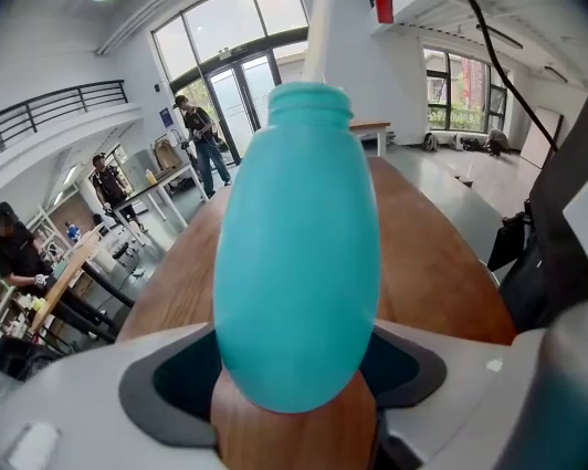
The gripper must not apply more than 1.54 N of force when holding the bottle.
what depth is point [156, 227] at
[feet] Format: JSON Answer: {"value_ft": 8.5}
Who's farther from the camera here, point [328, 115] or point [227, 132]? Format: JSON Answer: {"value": "point [227, 132]"}
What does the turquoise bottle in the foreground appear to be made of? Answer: The turquoise bottle appears to be made of plastic.
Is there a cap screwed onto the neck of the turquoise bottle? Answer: No, there is not.
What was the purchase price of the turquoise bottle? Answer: The photo cannot show its price.
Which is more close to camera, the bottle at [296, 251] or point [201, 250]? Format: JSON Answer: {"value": "bottle at [296, 251]"}
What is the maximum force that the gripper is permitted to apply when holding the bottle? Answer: The maximum permitted gripping force is 1.54 N.
